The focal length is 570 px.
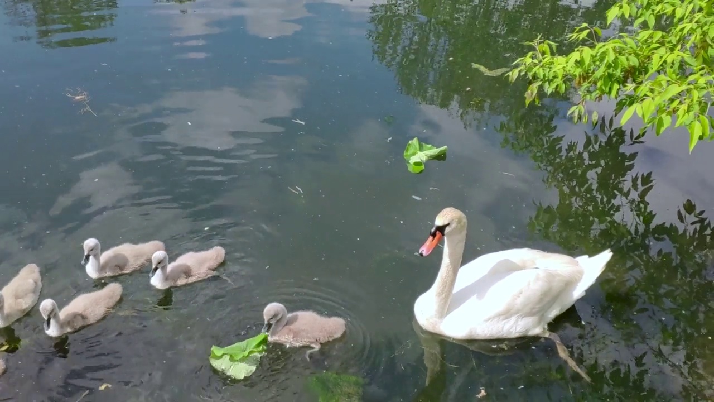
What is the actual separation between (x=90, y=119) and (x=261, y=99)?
2.26 metres

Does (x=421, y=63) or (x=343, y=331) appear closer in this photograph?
(x=343, y=331)

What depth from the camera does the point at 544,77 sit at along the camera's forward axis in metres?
5.76

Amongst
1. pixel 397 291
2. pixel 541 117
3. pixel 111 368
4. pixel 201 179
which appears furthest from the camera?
pixel 541 117

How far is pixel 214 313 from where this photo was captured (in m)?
4.99

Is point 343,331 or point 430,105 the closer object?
point 343,331

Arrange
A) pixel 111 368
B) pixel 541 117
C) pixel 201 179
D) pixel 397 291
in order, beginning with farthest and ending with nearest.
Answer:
pixel 541 117 → pixel 201 179 → pixel 397 291 → pixel 111 368

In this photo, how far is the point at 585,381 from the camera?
14.9 ft

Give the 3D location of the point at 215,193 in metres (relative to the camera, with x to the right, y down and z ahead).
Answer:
(-1.58, -0.08, 6.33)

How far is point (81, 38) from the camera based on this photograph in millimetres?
9742

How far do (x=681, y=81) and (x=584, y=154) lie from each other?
3220 millimetres

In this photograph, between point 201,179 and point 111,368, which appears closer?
point 111,368

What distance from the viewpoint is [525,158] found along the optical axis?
720 centimetres

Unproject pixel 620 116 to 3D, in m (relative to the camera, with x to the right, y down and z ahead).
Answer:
(3.70, -1.18, 8.00)

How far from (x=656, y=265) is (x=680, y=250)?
0.44m

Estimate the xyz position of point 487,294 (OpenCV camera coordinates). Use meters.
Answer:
(1.09, 0.78, 4.73)

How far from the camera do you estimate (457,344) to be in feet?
15.8

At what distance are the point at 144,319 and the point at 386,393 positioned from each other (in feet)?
7.22

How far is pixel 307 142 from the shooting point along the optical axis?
7203 millimetres

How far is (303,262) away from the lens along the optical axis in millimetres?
5539

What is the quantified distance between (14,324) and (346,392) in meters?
2.93

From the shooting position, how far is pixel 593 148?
7430 mm

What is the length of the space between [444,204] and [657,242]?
2.27m
